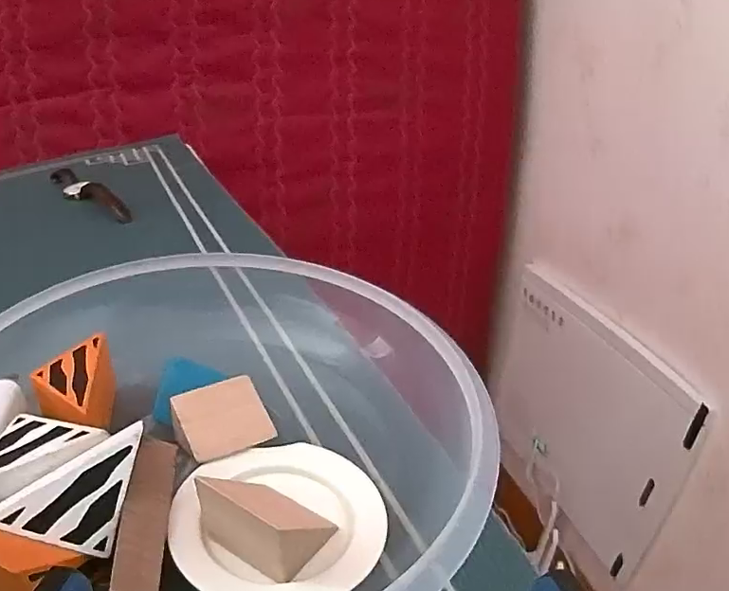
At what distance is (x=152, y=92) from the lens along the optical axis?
646 millimetres

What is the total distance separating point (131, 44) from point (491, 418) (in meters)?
0.62

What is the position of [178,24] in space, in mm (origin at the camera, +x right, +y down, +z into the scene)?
(-208, -334, 624)

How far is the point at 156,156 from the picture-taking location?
1.974 feet

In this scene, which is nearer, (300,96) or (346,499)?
(346,499)

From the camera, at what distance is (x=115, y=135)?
2.122 ft

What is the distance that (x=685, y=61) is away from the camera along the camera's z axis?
0.58 meters

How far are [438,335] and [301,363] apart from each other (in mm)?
70

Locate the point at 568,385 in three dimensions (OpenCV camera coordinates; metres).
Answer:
(0.314, 0.127, 0.857)

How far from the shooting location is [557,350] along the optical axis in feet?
2.87

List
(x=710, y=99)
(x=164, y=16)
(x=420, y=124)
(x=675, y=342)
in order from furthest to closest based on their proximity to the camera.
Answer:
(x=420, y=124)
(x=675, y=342)
(x=164, y=16)
(x=710, y=99)

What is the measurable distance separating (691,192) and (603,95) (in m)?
0.19

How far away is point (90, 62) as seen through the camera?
60.1 centimetres

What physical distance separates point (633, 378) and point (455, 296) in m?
0.33

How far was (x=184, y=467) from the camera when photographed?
0.597ft

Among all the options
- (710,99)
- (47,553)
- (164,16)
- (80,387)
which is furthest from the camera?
(164,16)

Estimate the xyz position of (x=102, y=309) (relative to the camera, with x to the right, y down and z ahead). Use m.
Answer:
(-0.127, 0.003, 0.267)

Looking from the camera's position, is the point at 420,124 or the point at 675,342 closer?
the point at 675,342

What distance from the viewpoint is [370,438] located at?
0.759 ft

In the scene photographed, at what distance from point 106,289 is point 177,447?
12.2 cm

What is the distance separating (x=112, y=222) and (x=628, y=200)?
620mm

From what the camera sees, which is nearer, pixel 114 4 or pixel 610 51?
pixel 114 4

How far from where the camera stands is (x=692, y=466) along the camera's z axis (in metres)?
0.64
